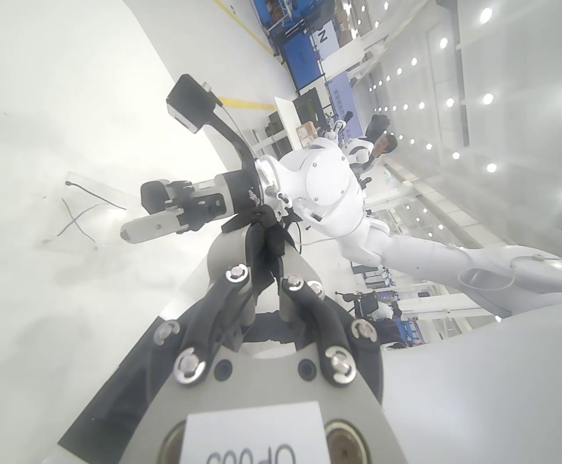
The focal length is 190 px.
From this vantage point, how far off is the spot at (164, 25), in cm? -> 161.3 cm.
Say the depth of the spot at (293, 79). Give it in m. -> 5.070 m.
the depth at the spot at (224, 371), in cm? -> 6.3 cm.
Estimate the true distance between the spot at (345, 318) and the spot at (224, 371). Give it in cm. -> 4.8 cm.
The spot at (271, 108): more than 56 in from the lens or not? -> Yes.
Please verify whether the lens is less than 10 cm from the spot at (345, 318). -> Yes.
